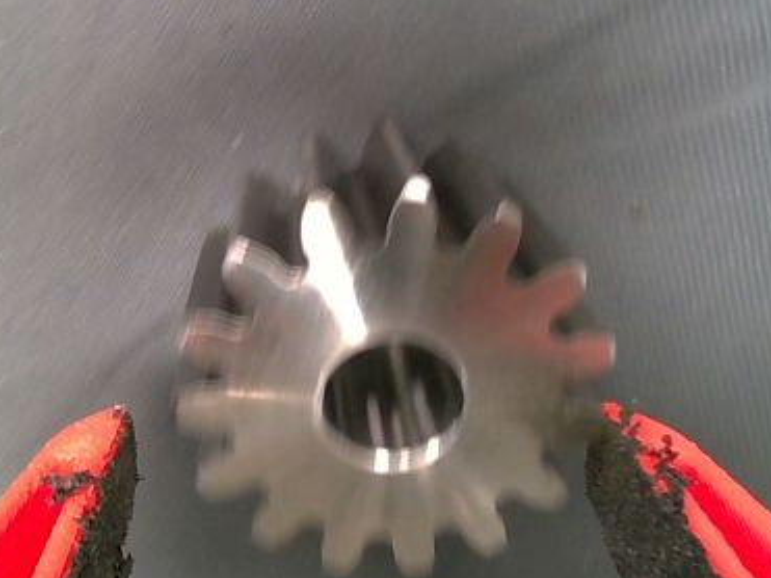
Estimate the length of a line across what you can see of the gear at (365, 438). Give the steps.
Actual size ≈ 3.9 cm
Edge pixels: (322, 562), (437, 234)
Apparent size = sqrt((437 - 322)^2 + (562 - 234)^2) = 348 px
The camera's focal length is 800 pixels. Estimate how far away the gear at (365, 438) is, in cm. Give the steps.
Depth = focal length * actual size / apparent size = 800 * 3.9 / 348 = 9.0 cm
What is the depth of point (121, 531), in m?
0.084
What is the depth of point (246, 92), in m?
0.110
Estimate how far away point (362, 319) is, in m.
0.082
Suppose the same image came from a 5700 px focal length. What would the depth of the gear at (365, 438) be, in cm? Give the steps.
Depth = focal length * actual size / apparent size = 5700 * 3.9 / 348 = 63.9 cm
